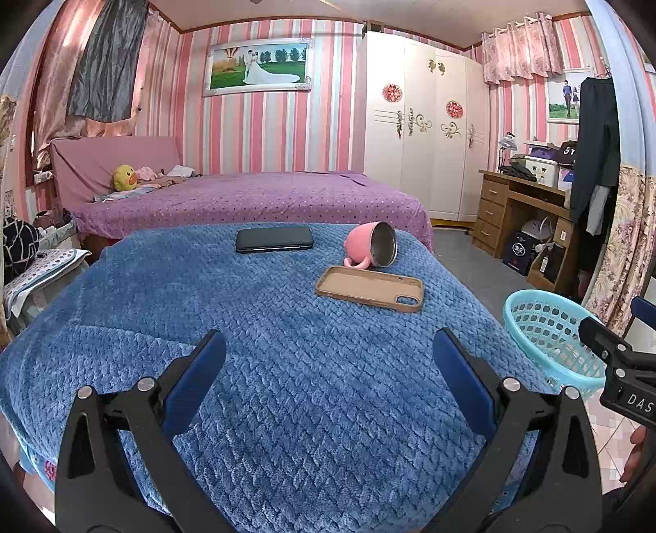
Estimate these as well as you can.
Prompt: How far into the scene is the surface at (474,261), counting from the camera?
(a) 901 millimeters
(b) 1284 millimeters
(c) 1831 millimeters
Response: c

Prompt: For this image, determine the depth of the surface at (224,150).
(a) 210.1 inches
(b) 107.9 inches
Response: b

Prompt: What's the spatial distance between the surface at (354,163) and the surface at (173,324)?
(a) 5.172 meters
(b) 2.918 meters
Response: b

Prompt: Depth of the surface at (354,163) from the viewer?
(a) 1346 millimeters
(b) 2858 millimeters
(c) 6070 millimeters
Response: b

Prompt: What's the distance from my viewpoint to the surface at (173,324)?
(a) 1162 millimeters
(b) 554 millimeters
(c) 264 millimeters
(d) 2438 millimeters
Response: c

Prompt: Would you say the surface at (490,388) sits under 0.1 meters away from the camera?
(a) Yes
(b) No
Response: a

